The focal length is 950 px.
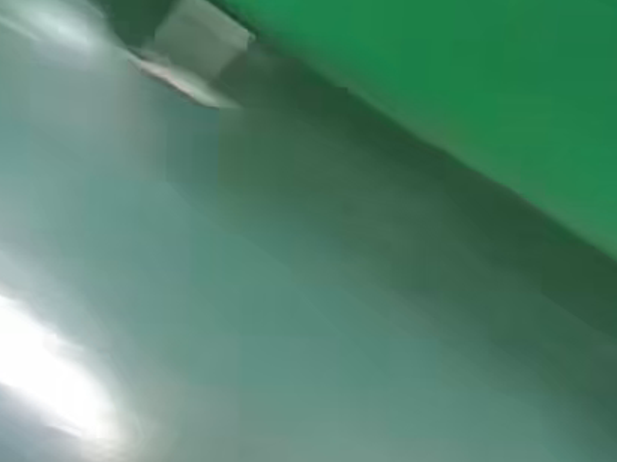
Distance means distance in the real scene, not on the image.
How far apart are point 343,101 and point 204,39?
0.072 meters

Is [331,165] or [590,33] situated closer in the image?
[331,165]

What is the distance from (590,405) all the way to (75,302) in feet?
1.052

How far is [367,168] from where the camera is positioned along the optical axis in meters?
0.463

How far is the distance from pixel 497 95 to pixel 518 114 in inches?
0.66

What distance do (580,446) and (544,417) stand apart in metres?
0.021

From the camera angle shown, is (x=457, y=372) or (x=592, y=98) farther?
(x=592, y=98)

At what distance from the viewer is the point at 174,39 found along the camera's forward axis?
0.464 meters

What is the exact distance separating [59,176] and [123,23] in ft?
0.497

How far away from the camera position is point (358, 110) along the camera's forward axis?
462mm

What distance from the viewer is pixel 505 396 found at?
44.0 centimetres

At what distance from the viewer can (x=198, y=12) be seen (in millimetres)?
468

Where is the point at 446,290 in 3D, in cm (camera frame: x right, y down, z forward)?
(6.6, 2.8, 45.3)

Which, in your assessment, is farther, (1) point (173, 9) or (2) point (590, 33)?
(2) point (590, 33)

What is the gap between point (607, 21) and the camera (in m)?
0.526

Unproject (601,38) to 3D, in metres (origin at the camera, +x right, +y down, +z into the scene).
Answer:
(0.163, -0.107, 0.528)

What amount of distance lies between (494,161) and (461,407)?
0.550 ft

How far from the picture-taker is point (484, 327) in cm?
44.5

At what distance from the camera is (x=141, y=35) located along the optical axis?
46.0cm

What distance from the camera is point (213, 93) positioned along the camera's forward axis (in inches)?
18.61

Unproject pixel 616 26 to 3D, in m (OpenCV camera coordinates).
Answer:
(0.171, -0.114, 0.526)
